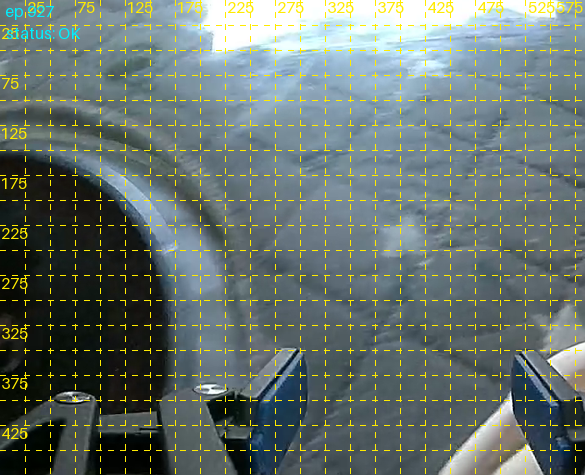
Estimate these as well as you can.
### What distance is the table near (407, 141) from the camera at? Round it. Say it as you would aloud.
Twenty-eight centimetres.

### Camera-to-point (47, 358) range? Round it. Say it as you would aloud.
Twenty-one centimetres.

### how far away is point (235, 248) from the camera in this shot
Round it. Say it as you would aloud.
Twenty-four centimetres.

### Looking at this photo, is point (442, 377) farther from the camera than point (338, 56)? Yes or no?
No.

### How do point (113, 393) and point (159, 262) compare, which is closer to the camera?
Point (113, 393).

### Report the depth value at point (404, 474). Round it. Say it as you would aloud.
Eighteen centimetres.

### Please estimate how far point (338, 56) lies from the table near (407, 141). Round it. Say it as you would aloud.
Eight centimetres.

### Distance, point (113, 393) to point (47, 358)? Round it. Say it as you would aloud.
Three centimetres.

